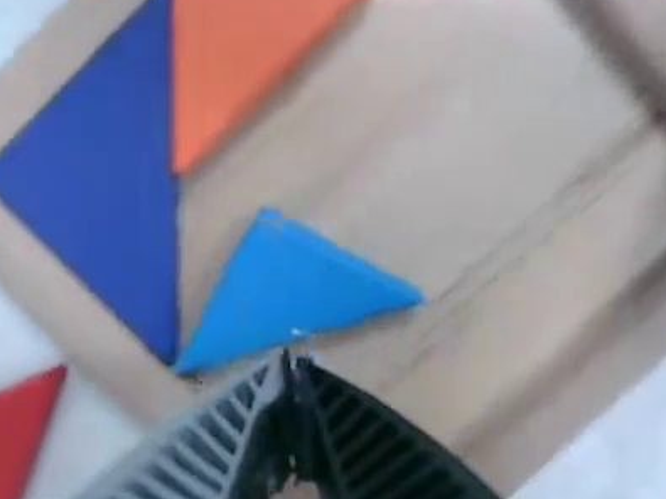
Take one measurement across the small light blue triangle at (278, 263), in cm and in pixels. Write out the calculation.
Actual span ≈ 2.5 cm
Endpoints: (263, 212), (301, 339)
Span in pixels = √((301 − 263)² + (339 − 212)²) = 133 px
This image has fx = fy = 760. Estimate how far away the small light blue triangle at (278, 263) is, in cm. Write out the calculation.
Depth = focal length × actual span / span in pixels = 760 × 2.5 / 133 = 14.3 cm
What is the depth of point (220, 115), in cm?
13.4
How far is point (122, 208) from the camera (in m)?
0.138
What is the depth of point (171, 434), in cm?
10.2
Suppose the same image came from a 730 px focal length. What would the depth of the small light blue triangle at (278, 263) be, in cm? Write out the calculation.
Depth = focal length × actual span / span in pixels = 730 × 2.5 / 133 = 13.7 cm
